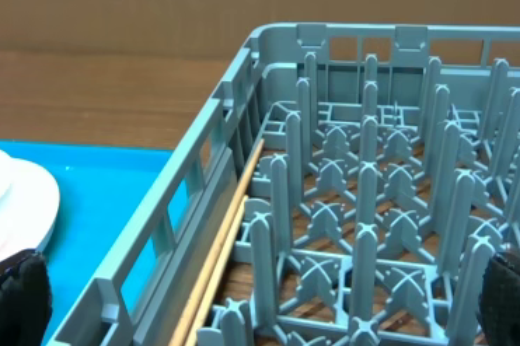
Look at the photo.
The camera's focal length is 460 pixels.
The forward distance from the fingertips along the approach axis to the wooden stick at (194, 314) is 113 mm.
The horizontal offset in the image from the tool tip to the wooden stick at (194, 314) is 40 mm to the left.
